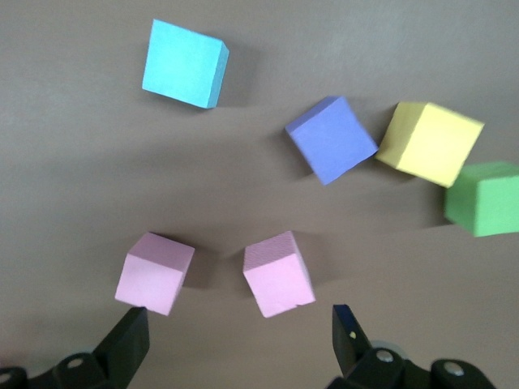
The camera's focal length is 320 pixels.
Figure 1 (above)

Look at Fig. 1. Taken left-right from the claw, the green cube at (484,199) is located 231mm to the right.
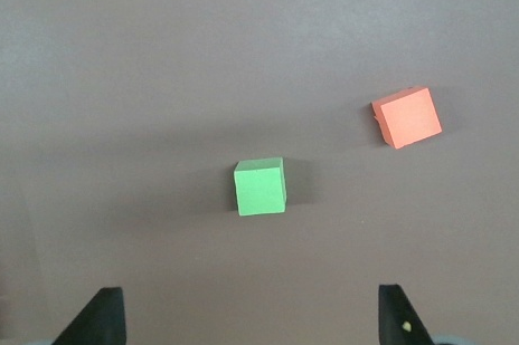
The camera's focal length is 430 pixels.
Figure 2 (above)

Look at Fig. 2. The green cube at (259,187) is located 387mm from the end effector's fingertips.
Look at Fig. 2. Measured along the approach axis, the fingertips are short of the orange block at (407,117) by 373mm.
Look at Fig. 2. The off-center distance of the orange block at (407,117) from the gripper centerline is 170mm to the right.
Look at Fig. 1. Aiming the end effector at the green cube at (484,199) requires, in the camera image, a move up.
